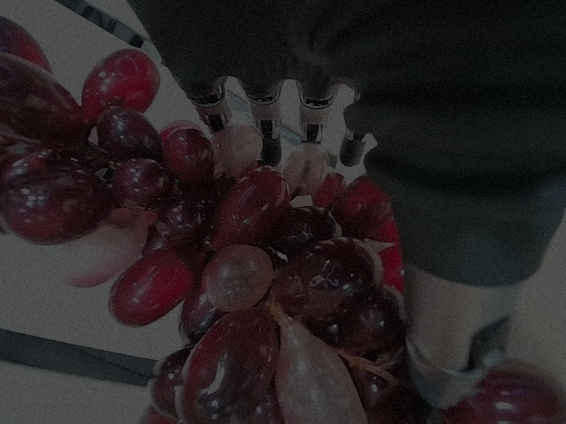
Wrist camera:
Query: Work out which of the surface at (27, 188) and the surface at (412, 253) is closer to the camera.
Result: surface at (412, 253)
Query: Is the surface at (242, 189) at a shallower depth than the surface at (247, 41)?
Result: No.
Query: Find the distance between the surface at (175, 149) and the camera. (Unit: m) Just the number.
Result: 0.111
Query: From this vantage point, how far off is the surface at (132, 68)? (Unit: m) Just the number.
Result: 0.119
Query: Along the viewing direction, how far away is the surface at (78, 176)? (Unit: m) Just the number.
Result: 0.099
